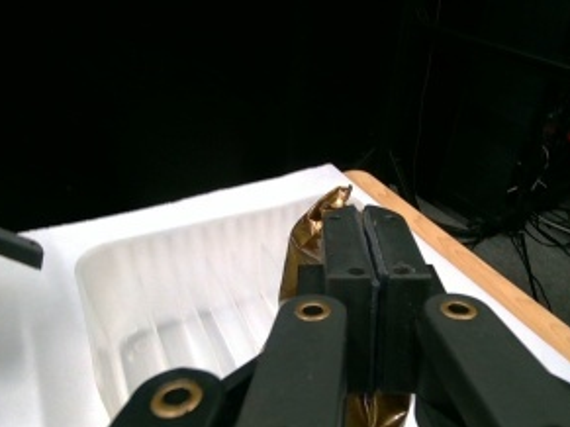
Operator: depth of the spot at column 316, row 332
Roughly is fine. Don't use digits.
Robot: sixty-four millimetres
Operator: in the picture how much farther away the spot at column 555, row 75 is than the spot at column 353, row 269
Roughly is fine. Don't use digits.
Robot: eight hundred seventy-nine millimetres
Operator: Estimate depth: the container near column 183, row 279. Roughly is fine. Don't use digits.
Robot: three hundred sixty-nine millimetres
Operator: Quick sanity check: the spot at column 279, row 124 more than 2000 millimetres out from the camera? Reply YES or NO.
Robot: NO
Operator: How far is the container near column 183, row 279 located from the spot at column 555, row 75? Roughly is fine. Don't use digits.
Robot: one thousand eighteen millimetres
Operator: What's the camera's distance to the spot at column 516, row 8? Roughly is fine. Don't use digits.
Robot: one thousand two hundred eighty-one millimetres
